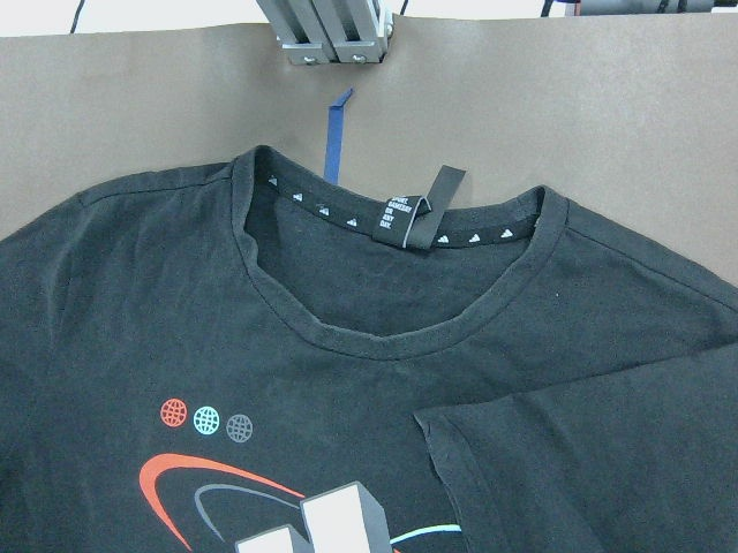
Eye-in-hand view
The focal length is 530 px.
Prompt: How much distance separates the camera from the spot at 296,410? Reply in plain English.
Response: The camera is 334 millimeters from the spot at 296,410.

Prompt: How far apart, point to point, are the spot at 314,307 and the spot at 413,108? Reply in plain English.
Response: About 143 millimeters.

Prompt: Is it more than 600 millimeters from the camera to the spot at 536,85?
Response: No.

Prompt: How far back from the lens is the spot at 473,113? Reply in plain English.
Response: I'd estimate 338 millimeters.

